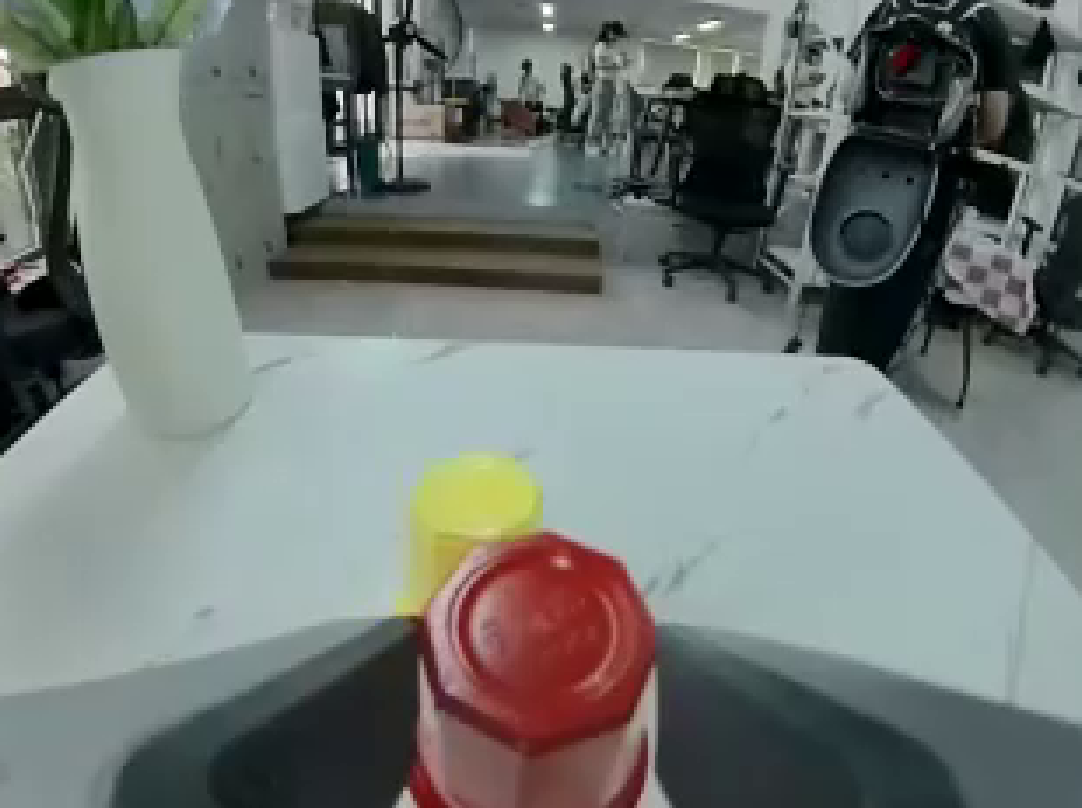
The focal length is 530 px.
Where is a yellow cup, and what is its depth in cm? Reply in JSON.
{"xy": [470, 515], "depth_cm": 18.1}
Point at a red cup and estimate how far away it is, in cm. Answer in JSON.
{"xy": [537, 683], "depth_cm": 9.5}
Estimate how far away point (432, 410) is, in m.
0.366
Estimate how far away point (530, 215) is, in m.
3.160
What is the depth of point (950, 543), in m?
0.266
